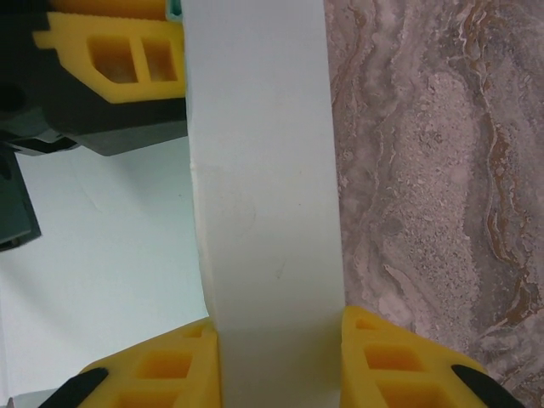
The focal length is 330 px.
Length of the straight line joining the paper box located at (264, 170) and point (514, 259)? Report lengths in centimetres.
20.9 centimetres

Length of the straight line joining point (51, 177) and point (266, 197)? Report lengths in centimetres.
14.8 centimetres

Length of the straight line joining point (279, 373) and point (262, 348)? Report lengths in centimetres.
0.8 centimetres

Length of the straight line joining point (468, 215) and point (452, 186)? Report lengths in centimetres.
2.1 centimetres

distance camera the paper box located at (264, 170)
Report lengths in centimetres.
Around 8.0 centimetres.

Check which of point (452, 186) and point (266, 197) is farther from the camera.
Point (452, 186).

